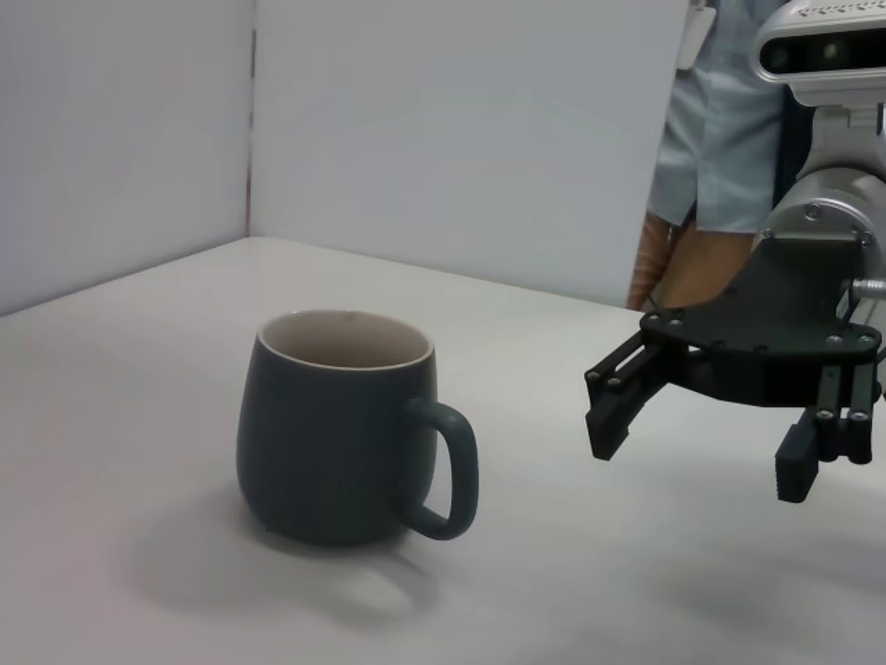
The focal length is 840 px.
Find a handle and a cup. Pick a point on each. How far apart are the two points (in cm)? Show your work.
Handle: at (435, 414), depth ~ 35.2 cm
Cup: at (342, 416), depth ~ 35.3 cm
Gap in the image plane ~ 3.9 cm
Depth gap = 35.3 - 35.2 = 0.1 cm
Distance = sqrt(gap in the image plane**2 + depth gap**2) = sqrt(3.9**2 + 0.1**2) = 3.9 cm
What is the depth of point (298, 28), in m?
0.787
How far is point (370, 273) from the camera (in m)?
0.799
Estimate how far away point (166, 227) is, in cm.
74.4
